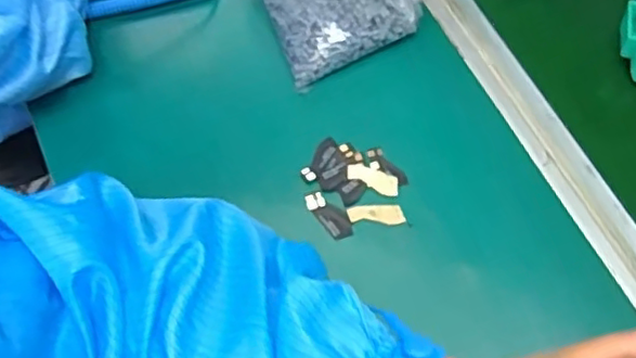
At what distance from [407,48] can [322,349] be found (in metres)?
0.26

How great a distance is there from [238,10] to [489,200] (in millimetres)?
253

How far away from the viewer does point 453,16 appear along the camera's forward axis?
510mm

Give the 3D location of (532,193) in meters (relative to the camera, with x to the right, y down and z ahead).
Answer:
(0.155, 0.011, 0.447)

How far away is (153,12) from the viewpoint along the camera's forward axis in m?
0.54

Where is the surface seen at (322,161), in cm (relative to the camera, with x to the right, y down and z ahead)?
(0.6, -1.2, 45.6)

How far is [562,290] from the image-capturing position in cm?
41.7

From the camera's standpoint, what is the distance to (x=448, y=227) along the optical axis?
477 mm

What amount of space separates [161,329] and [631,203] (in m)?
0.34

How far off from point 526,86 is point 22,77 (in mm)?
352

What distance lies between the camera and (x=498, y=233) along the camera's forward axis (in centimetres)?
45.5

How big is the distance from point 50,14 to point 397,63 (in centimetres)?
23.8

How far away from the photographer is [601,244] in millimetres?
416

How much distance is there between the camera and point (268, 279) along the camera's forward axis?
0.37m

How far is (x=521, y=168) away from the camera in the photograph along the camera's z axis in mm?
455

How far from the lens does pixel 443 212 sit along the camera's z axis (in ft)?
1.58

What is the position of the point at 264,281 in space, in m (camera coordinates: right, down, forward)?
(-0.027, 0.057, 0.364)

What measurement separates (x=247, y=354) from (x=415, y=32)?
0.28m
